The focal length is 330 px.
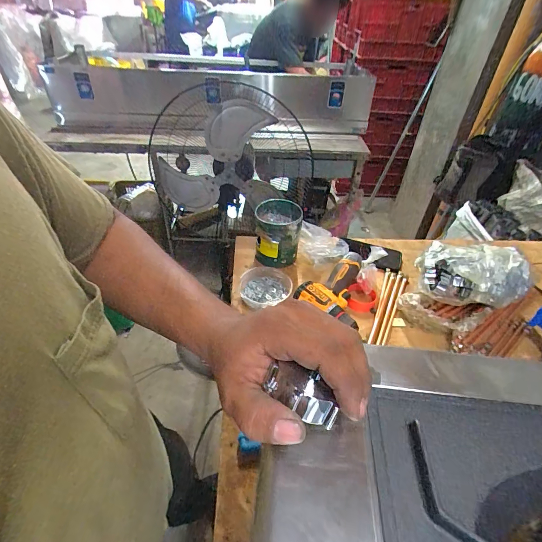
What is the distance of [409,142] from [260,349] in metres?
2.63

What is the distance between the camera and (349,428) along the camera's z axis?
0.23 metres

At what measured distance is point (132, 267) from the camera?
33.4 cm

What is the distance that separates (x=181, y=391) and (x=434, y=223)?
1.74 metres

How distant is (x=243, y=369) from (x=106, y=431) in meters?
0.12

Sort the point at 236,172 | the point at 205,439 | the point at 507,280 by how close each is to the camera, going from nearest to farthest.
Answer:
the point at 507,280
the point at 236,172
the point at 205,439

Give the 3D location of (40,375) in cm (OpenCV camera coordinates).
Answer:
(-13.6, 6.1, 19.4)

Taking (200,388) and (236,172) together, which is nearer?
(236,172)

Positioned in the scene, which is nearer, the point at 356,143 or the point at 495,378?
the point at 495,378

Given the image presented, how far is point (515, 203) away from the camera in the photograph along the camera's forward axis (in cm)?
120.2

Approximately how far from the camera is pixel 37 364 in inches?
7.55

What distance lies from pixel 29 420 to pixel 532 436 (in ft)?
1.06

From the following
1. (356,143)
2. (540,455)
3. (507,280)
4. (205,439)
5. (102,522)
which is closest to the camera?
(540,455)

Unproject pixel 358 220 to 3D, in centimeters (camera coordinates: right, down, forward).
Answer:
(68.6, -40.0, 258.5)

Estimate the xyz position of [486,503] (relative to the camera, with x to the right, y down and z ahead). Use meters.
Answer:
(0.130, 0.140, 0.198)

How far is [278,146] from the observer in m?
1.53

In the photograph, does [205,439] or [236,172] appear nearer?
[236,172]

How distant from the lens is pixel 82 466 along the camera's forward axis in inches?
8.91

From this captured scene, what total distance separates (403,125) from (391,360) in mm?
2613

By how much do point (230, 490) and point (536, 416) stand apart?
38.0cm

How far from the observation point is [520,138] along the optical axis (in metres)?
1.28

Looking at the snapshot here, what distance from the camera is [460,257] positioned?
65.0 cm

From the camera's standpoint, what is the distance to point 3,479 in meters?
0.18
